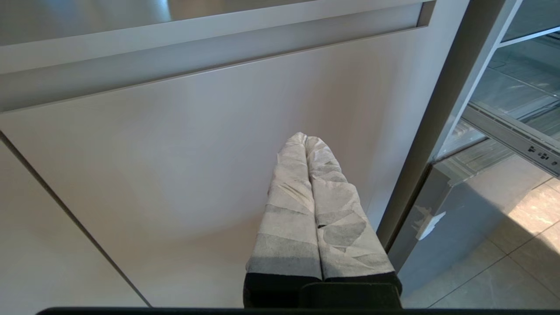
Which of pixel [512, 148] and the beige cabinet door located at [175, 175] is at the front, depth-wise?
The nearer one is the beige cabinet door located at [175, 175].

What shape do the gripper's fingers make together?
They form a tapered shape that narrows to a rounded tip.

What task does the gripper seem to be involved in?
It seems to be opening or closing part of a kitchen cabinet or drawer.

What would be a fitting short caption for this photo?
Wrapped gripper facing pale cabinets

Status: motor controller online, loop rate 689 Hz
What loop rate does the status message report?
689 Hz

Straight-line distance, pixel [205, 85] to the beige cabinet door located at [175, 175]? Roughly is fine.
Roughly 112 millimetres in a straight line.

